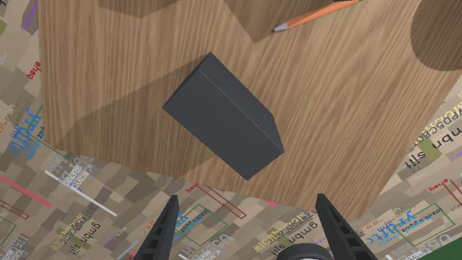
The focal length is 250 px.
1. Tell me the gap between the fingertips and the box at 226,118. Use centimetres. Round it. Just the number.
7
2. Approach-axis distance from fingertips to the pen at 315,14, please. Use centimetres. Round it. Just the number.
15
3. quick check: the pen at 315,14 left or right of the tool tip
right
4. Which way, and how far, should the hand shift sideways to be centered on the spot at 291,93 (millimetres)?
right 59
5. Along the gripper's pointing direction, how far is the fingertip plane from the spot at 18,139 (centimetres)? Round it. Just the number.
16
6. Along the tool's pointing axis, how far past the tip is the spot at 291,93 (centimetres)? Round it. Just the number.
15
